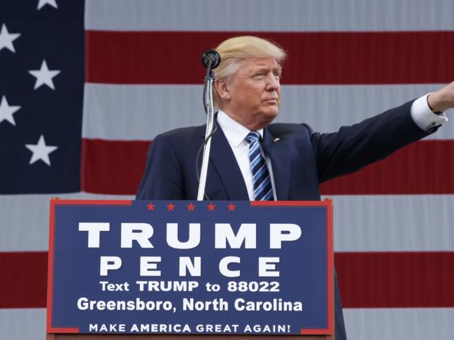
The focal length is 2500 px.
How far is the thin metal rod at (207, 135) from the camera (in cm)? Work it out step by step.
Opposite edges: (211, 70), (202, 200)
True size: about 34.7 cm
Apparent size = sqrt((211 - 202)^2 + (200 - 70)^2) = 130 px
Distance from the camera = focal length * true size / apparent size = 2500 * 34.7 / 130 = 667.3 cm
